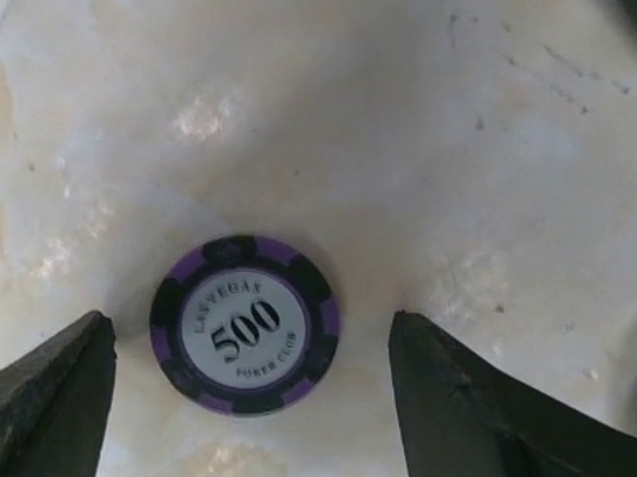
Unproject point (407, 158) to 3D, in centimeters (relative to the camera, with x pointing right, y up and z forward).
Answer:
(1.8, 1.6, 14.5)

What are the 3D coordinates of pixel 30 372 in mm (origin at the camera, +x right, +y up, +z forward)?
(-43, -20, 104)

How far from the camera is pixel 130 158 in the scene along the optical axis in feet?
0.466

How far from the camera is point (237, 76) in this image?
14.0cm

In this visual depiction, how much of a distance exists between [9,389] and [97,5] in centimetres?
7.7

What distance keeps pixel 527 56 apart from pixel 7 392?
11.2 centimetres

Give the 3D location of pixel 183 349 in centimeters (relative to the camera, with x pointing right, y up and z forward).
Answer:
(-2.9, -2.4, 15.0)

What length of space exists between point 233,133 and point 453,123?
0.044 metres

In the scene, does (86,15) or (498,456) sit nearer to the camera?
(498,456)

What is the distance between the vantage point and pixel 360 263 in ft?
0.491

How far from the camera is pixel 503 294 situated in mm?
153

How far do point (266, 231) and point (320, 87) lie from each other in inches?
1.23

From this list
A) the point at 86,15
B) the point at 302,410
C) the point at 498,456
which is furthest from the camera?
the point at 302,410

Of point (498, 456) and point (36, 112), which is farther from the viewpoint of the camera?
point (36, 112)

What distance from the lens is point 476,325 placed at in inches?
6.07

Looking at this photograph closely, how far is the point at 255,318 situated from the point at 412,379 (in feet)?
0.121

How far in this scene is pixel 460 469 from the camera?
0.331 feet

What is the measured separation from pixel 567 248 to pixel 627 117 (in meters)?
0.029

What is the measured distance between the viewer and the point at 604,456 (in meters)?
0.077

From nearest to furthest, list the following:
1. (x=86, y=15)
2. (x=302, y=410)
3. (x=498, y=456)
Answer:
(x=498, y=456) < (x=86, y=15) < (x=302, y=410)

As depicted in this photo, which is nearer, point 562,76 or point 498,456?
point 498,456

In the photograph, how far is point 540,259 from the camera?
0.498 feet

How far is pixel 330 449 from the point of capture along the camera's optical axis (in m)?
0.159
